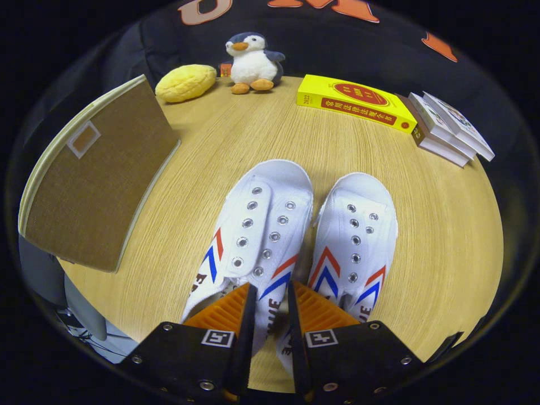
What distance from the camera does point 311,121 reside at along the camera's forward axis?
301mm

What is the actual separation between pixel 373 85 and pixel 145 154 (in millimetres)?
673

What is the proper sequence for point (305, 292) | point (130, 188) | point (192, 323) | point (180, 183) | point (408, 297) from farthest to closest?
point (180, 183) → point (130, 188) → point (408, 297) → point (305, 292) → point (192, 323)

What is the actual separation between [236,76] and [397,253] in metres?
0.51

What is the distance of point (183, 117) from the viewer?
34.7 centimetres

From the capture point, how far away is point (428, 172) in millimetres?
231

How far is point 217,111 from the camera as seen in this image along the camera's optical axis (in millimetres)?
345

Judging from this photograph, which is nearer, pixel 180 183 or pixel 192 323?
pixel 192 323

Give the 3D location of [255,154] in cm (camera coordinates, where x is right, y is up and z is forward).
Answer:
(-2.2, 8.2, 26.5)

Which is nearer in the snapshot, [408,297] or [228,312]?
[228,312]

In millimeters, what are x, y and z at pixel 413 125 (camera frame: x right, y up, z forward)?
(298, 191, 264)

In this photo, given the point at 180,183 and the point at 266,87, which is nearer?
the point at 180,183

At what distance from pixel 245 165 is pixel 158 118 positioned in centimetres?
16.2

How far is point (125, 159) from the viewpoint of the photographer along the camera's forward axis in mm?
172

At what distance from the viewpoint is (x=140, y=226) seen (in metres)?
0.21

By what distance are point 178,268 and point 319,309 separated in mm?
165

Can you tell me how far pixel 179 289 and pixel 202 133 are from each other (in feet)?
0.96

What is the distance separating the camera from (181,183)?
245mm

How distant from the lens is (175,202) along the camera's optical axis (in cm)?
22.9

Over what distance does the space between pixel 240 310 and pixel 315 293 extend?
0.177 feet

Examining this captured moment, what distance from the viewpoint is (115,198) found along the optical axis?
16.9 centimetres

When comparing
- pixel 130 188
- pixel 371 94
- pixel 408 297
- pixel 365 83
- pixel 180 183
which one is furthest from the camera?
pixel 365 83

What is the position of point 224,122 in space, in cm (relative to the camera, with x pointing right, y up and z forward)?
(-8.9, 17.8, 31.9)
